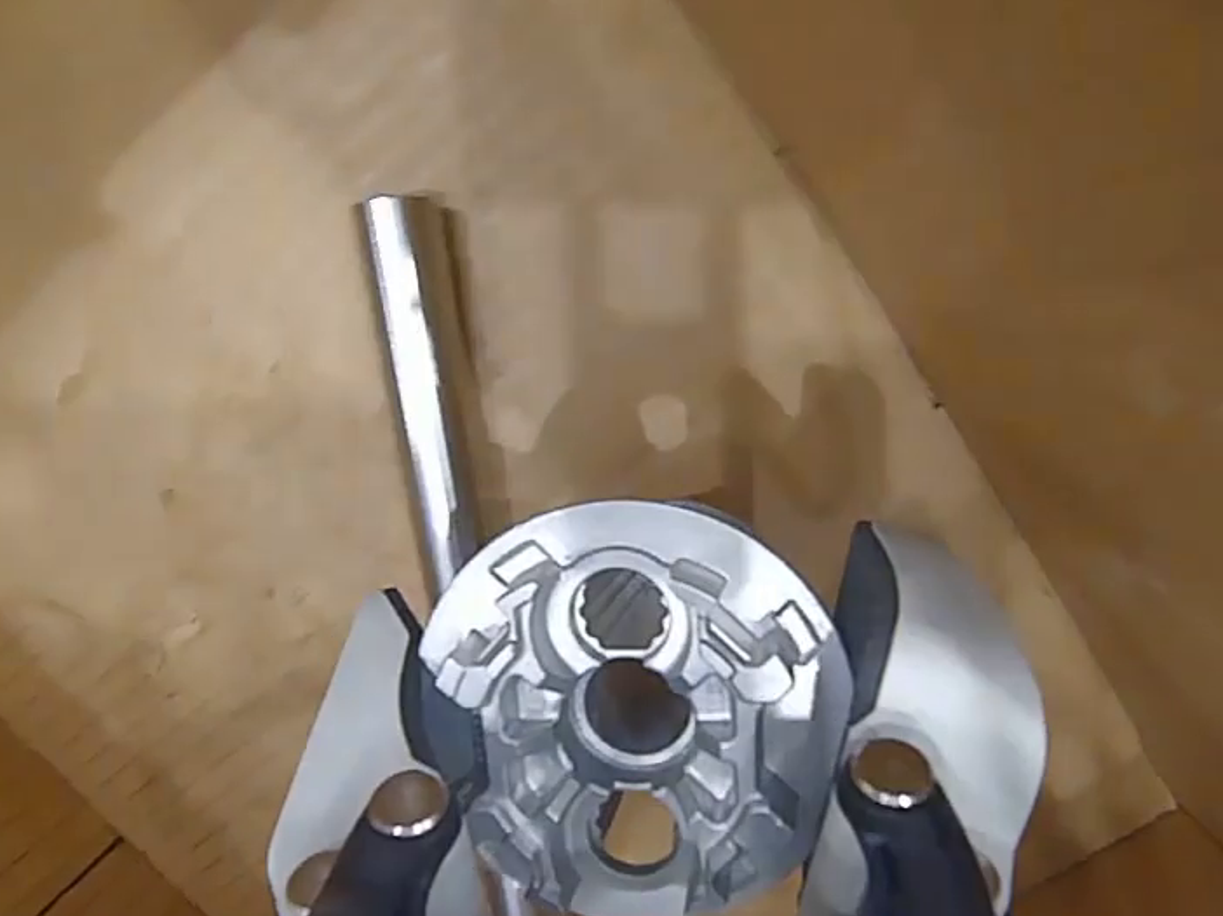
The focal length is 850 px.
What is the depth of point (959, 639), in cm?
9.4
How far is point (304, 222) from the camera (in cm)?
16.3
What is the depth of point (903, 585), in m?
0.099
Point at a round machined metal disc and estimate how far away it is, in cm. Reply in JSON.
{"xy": [629, 727], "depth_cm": 10.4}
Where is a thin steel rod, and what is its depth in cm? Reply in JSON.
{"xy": [429, 383], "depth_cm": 15.9}
